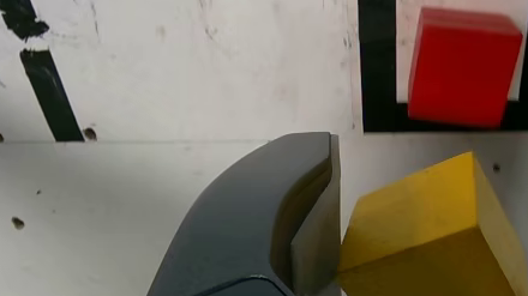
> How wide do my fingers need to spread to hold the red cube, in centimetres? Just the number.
4.2
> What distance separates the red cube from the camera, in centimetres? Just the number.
19.5
